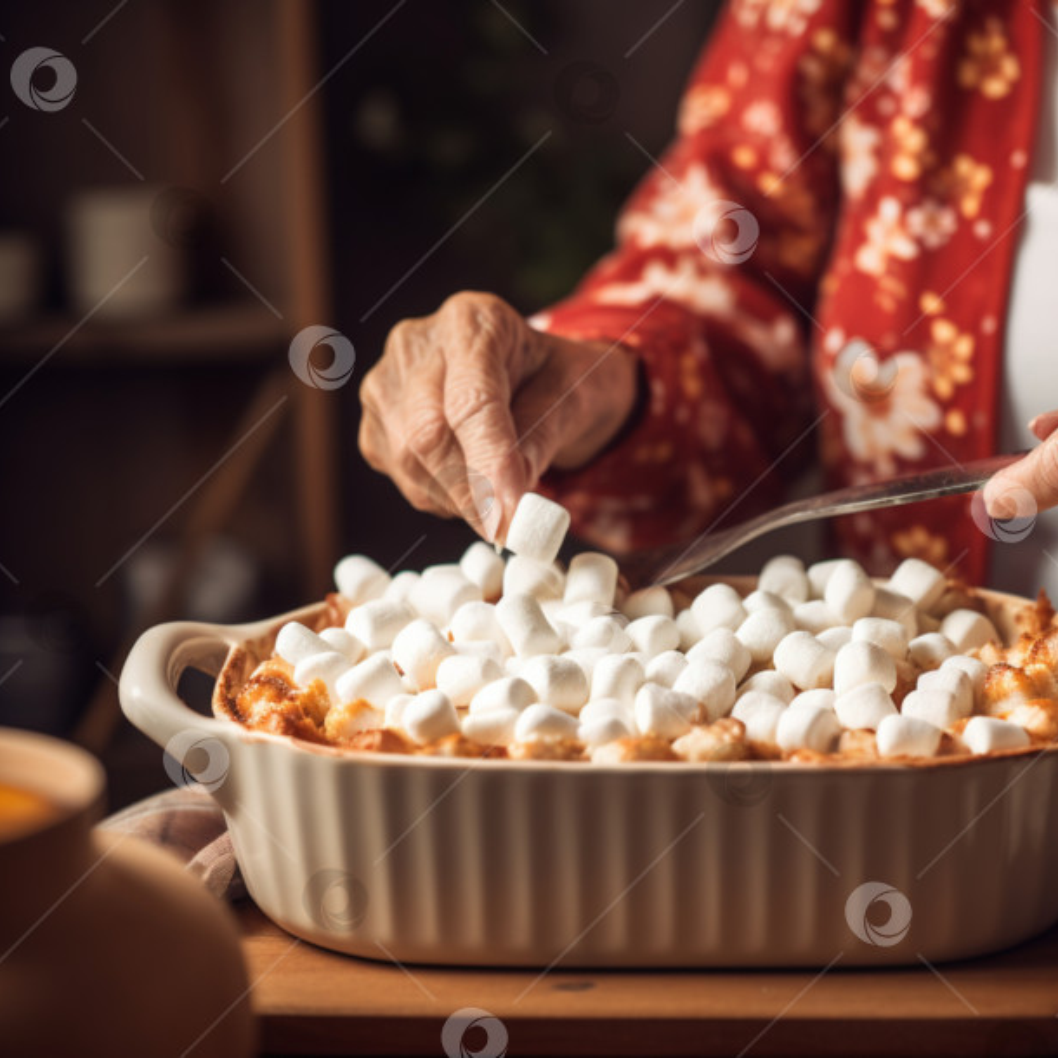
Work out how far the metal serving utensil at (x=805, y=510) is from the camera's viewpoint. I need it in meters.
Approximately 0.946 meters.

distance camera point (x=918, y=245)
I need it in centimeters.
Its depth is about 118.1 centimeters.

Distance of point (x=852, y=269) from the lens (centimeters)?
Point (x=852, y=269) sits about 120.8 centimeters away.

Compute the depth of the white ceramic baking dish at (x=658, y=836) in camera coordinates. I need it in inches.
The depth is 30.7 inches.

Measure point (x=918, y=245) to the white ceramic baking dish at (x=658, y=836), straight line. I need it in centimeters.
The distance is about 49.8 centimeters.

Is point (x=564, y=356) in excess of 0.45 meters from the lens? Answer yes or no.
Yes

